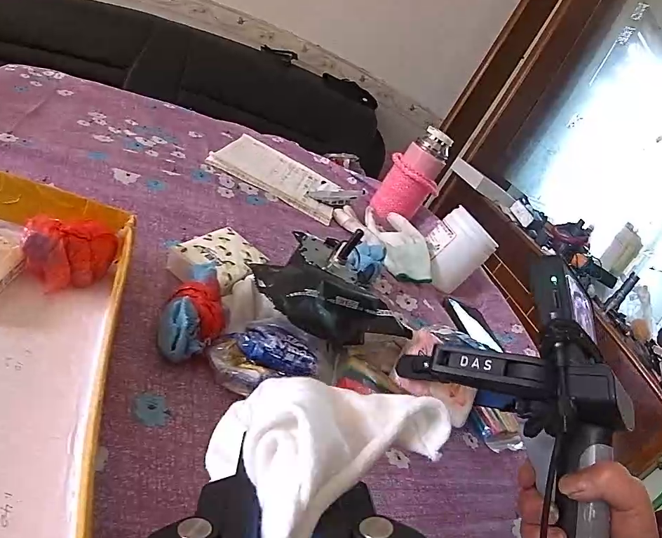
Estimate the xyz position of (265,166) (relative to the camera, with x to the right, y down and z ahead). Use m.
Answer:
(-0.097, -0.158, 0.642)

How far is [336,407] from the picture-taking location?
98 mm

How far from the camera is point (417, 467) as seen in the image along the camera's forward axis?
0.291 meters

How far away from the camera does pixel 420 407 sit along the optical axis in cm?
10.5

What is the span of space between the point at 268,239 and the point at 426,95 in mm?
1811

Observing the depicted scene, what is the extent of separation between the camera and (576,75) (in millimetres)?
1465

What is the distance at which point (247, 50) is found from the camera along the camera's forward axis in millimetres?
1525

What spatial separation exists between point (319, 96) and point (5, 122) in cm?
140.5

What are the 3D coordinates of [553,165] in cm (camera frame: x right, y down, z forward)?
(90.9, -44.6, 156.3)

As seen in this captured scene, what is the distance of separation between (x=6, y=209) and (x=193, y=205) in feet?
0.643

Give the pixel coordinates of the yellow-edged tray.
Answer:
[109, 309]

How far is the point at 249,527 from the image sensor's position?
0.233 ft

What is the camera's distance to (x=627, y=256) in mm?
1140

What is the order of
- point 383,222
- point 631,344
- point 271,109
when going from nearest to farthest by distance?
point 383,222 < point 631,344 < point 271,109

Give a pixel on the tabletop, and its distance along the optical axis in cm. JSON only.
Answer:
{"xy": [175, 449], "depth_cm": 20.1}

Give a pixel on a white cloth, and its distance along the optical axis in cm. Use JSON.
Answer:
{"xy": [329, 442], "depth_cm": 8.7}

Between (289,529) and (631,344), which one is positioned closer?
(289,529)

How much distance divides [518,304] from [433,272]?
0.731 metres

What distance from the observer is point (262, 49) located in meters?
1.615

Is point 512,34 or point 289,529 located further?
point 512,34
